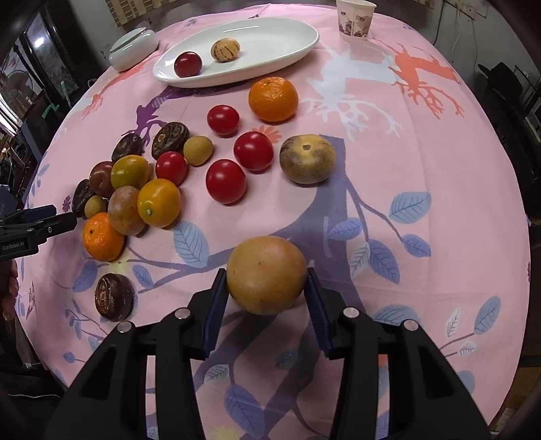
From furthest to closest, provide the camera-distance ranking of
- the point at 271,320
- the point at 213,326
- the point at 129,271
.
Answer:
the point at 129,271
the point at 271,320
the point at 213,326

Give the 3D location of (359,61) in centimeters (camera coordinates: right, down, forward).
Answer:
(13.0, -22.7, 20.9)

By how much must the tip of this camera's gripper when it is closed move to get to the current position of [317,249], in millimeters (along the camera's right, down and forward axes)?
(33, -17, 12)

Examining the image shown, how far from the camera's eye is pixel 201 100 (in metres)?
0.210

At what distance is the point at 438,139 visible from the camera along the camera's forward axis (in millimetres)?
152

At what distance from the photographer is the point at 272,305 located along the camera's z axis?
0.097 metres

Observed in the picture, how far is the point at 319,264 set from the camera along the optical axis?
0.138 m

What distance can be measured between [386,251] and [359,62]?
260 mm

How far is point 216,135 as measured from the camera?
0.189m

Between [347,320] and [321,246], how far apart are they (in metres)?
0.076

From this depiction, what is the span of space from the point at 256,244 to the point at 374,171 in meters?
0.120

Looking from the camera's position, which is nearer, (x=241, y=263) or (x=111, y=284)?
(x=241, y=263)

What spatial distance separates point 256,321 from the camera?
0.426 ft

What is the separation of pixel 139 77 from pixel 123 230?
349mm

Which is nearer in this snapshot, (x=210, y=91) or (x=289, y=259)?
(x=289, y=259)

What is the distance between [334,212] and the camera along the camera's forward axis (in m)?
0.149

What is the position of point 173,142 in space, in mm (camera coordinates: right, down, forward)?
(-87, -72, 168)

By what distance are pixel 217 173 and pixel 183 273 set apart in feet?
0.262

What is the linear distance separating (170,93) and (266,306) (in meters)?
0.294

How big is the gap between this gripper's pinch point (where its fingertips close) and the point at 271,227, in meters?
0.039

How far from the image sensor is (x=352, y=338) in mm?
61

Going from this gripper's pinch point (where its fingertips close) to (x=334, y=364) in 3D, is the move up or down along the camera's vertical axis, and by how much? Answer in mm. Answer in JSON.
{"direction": "down", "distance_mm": 59}

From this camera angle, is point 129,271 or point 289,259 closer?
point 289,259

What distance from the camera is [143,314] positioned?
137mm

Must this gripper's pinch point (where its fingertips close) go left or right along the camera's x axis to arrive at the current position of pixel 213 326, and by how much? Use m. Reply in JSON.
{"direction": "left", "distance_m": 0.024}

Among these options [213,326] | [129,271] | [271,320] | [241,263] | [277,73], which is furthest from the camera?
[277,73]

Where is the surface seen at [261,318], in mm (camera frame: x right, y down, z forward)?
(-5, 66, 130)
